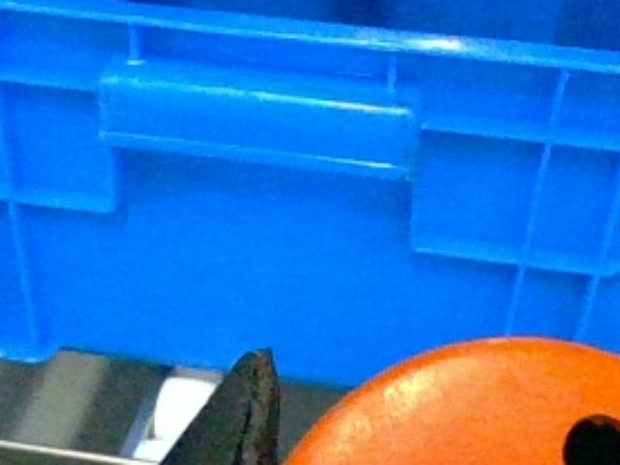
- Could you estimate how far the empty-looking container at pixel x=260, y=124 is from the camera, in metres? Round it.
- around 0.28 metres
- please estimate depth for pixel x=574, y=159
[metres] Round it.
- around 0.29 metres
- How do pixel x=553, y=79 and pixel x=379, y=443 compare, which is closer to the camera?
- pixel x=379, y=443
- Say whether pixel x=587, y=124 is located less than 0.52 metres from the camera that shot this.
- yes
